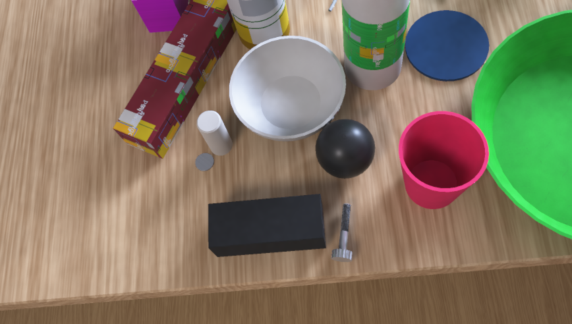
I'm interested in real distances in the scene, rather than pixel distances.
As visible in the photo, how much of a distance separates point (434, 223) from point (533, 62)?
0.198 metres

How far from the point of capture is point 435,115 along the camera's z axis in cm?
49.3

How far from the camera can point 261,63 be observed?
605mm

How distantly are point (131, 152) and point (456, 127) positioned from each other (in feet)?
1.078

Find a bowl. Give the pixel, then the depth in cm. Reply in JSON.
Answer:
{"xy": [287, 88], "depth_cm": 60.8}

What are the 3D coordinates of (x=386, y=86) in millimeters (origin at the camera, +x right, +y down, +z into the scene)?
(105, -78, 599)

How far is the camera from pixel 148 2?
610mm

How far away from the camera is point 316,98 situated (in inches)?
23.58

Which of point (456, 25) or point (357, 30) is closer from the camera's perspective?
point (357, 30)

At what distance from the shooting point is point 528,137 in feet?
1.825

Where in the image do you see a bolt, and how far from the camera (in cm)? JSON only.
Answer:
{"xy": [343, 237], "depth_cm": 53.0}

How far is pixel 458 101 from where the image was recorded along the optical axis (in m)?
0.584

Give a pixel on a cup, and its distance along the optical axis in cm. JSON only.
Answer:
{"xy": [441, 157], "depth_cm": 55.0}

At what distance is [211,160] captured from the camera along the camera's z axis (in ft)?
1.931

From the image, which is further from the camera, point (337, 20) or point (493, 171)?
point (337, 20)

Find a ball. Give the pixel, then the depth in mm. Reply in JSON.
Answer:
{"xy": [345, 148], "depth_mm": 519}

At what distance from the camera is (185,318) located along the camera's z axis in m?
1.271

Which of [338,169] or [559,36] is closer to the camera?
[338,169]

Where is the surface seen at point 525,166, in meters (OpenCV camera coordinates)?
(0.227, 0.004, 0.546)

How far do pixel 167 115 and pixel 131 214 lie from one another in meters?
0.107

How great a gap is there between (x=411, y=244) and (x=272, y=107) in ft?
0.650
